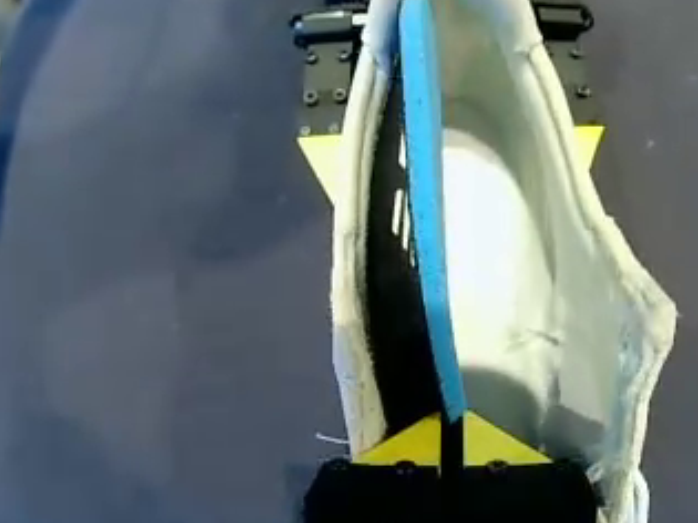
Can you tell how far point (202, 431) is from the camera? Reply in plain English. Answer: The camera is separated from point (202, 431) by 0.206 metres.
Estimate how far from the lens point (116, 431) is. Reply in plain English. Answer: The distance between the lens and point (116, 431) is 0.215 metres.
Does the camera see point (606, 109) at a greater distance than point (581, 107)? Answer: Yes.
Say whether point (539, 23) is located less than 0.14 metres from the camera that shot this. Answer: No.
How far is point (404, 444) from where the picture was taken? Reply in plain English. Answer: Along the camera's viewing axis, point (404, 444) is 0.096 metres out.
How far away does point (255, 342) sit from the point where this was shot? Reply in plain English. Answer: Point (255, 342) appears at a camera distance of 0.211 metres.
